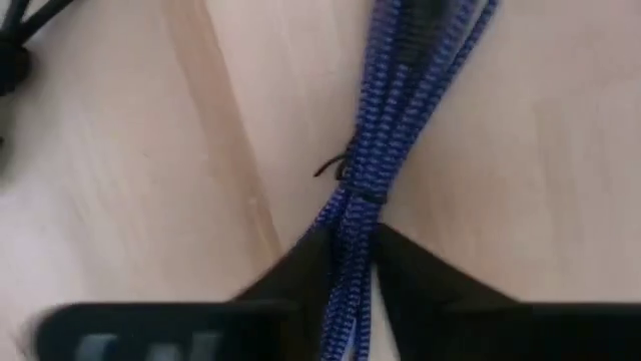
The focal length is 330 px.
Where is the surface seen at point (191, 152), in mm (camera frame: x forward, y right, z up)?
(106, -43, 10)

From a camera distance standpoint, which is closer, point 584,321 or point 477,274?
point 584,321

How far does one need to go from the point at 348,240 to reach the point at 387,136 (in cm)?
3.3

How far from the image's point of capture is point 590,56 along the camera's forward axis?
0.100 m

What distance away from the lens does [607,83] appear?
0.332ft

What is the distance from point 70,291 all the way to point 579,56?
188 millimetres

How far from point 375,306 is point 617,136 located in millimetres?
97

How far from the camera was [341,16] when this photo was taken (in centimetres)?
9.8

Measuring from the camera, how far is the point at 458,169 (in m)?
0.106

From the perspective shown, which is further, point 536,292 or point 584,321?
point 536,292

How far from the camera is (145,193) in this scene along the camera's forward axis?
108 millimetres

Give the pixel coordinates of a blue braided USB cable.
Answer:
(401,111)

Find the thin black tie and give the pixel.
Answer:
(366,194)

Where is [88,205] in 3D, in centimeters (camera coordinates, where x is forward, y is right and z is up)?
(10.9, -8.0, -0.7)

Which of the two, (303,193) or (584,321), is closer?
(584,321)

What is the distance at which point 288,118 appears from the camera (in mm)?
104

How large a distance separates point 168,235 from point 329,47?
0.082 m

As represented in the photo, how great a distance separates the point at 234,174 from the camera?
0.351 ft

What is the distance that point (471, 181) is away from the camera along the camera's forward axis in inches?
4.22
